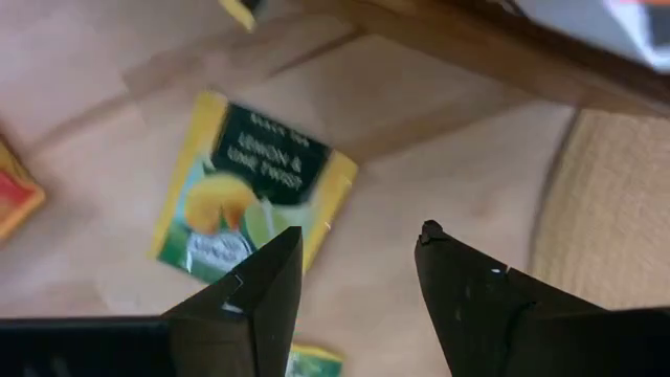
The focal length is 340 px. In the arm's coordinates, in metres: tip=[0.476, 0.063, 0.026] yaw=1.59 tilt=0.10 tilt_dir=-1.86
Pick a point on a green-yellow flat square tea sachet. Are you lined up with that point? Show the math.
Green-yellow flat square tea sachet: at (252, 189)
Going straight down, the gripper lands at: (366, 207)
Offset right in the image ≈ -0.044 m
Offset up in the image ≈ 0.009 m
Image right, in the arm's axes = (cos(yaw), sin(yaw)) = (cos(1.59), sin(1.59)) = (-0.019, 1.000)
Image up, in the arm's axes = (-sin(yaw), cos(yaw)) = (-1.000, -0.019)
Move = offset right × image right + offset up × image up = -0.044 × (-0.019, 1.000) + 0.009 × (-1.000, -0.019) = (-0.008, -0.044) m
Goal = tip + move = (0.476, 0.063) + (-0.008, -0.044) = (0.468, 0.019) m
Length of the move = √((-0.008)² + (-0.044)²) = 0.045 m
Lined up (within 0.02 m)? 0.045 ≥ 0.02, so no
